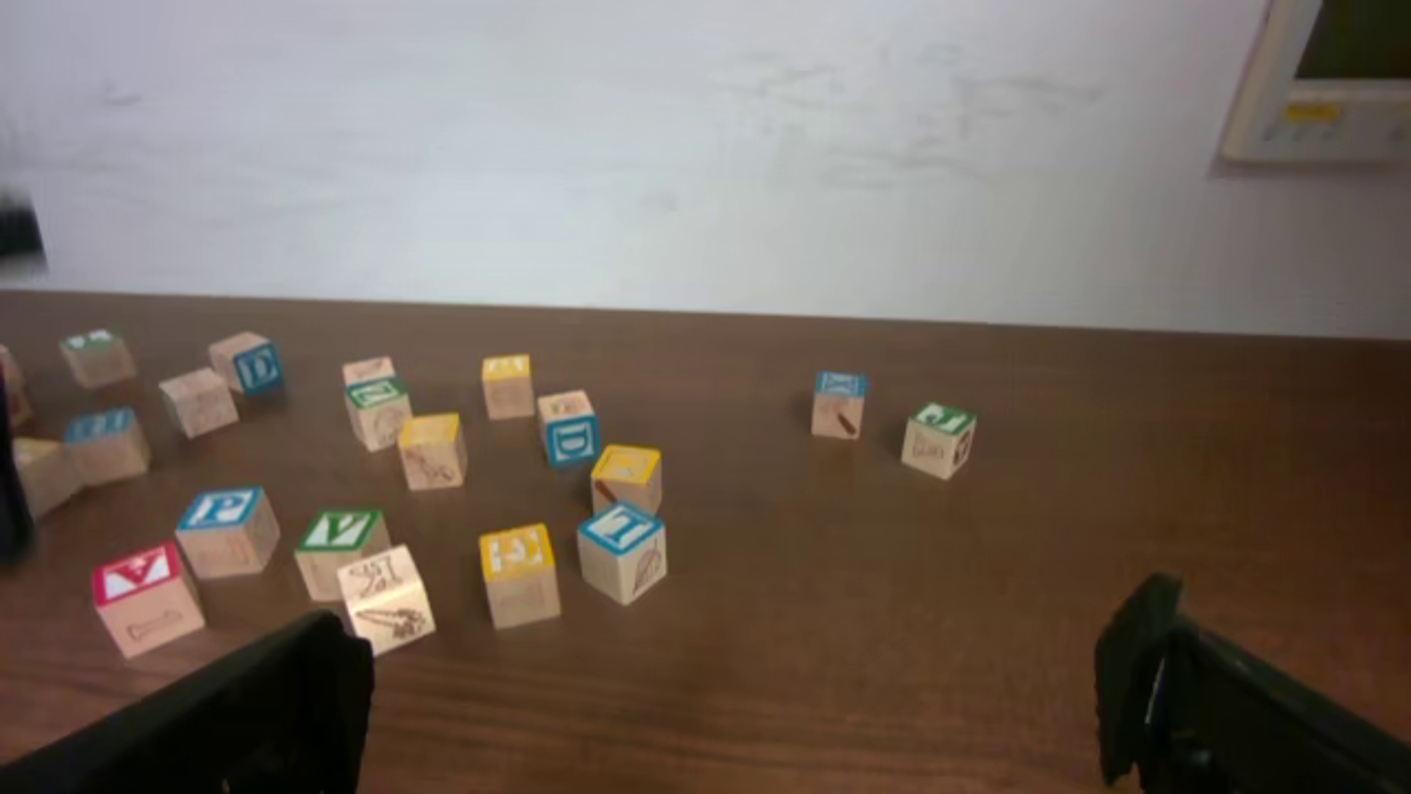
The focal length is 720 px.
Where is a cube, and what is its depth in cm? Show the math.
Location: (516, 550)
Opposite edges: (512, 531), (528, 622)
Apparent size = sqrt((528 - 512)^2 + (622 - 531)^2) = 92 px
Physical size ≈ 4.1 cm
Depth = focal length * physical size / apparent size = 720 * 4.1 / 92 = 32.1 cm
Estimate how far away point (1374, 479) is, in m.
0.415
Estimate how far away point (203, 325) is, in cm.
62.1
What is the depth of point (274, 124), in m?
0.598
